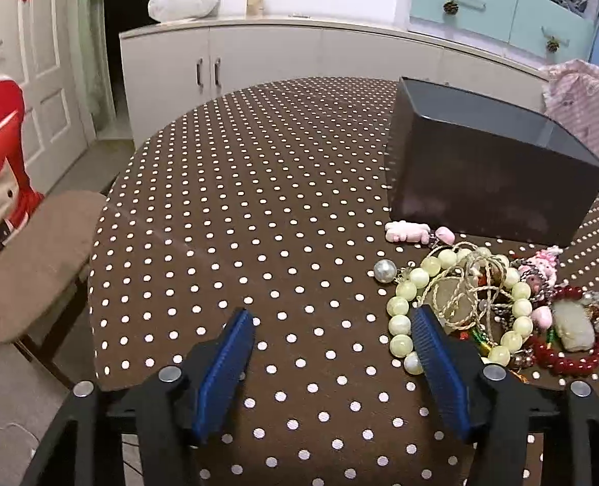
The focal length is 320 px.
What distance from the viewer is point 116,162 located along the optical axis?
5.365 ft

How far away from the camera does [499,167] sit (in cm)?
14.2

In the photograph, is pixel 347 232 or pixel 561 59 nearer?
pixel 347 232

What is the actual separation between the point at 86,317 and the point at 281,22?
97.0 cm

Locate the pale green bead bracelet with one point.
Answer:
(405, 310)

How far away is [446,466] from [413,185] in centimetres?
13.7

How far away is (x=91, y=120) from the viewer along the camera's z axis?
1.78m

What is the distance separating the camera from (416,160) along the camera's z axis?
151 mm

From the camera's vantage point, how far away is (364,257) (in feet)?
0.53

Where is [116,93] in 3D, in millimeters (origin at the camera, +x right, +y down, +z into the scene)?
(-1504, -1164, 2021)

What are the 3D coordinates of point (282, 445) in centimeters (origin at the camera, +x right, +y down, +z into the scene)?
(-0.7, 7.0, 9.2)

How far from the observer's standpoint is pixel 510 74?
741 millimetres

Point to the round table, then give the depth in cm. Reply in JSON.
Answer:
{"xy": [280, 183], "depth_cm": 20.9}

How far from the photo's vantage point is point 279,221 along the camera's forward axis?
0.18 m

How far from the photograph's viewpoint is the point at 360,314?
0.440 ft

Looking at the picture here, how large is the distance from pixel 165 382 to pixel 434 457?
0.304ft

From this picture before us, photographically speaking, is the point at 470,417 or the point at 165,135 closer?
the point at 470,417

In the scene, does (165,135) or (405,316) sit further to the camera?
(165,135)

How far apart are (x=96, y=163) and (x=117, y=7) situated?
3.822 feet

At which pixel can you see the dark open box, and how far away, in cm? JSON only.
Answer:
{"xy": [489, 172], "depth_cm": 14.5}
